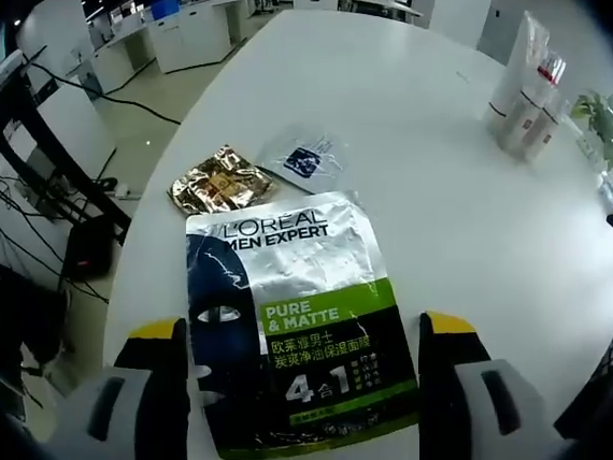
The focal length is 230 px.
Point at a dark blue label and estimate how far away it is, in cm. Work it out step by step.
Pixel: (305, 158)
Endpoints: (290, 154), (317, 169)
Apparent span = sqrt((317 - 290)^2 + (169 - 154)^2) = 31 px
Real span: about 2.4 cm
Depth = focal length * real span / apparent span = 230 * 2.4 / 31 = 17.8 cm
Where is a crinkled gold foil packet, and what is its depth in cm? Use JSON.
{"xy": [219, 181], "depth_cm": 15.6}
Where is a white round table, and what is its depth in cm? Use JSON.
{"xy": [451, 170], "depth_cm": 16.7}
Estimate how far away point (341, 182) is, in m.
0.157
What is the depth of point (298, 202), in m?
0.148
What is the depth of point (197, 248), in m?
0.130
